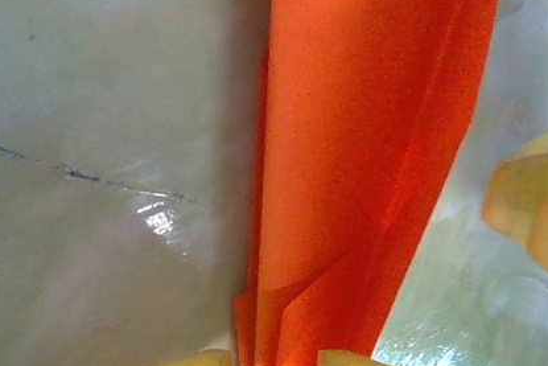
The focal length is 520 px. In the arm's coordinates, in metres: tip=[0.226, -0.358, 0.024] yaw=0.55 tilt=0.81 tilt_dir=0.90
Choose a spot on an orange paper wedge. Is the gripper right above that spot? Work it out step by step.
Orange paper wedge: at (374, 62)
Spot straight below the gripper: (241, 323)
Offset right in the image ≈ 0.036 m
Offset up in the image ≈ 0.049 m
Image right, in the arm's axes = (cos(yaw), sin(yaw)) = (cos(0.55), sin(0.55)) = (0.853, 0.523)
Image up, in the arm's axes = (-sin(yaw), cos(yaw)) = (-0.523, 0.853)
Move = offset right · image right + offset up · image up = 0.036 · (0.853, 0.523) + 0.049 · (-0.523, 0.853) = (0.005, 0.061) m
New position = tip + move = (0.226, -0.358) + (0.005, 0.061) = (0.231, -0.297) m
Distance to move = √(0.005² + 0.061²) = 0.061 m
Lined up (within 0.02 m)? 0.061 ≥ 0.02, so no
